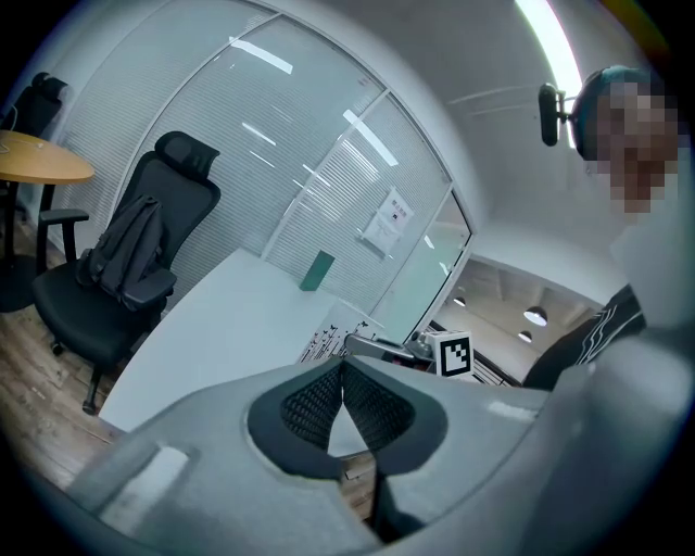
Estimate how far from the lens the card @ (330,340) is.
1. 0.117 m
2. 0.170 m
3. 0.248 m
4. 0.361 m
3
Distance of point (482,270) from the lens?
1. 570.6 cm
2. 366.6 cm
2
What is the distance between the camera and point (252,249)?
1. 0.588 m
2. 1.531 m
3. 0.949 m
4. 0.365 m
3
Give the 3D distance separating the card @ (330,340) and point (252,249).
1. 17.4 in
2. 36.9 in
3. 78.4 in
2
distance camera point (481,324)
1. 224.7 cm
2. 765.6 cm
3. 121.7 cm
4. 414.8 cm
4
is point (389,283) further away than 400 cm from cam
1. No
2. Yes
1
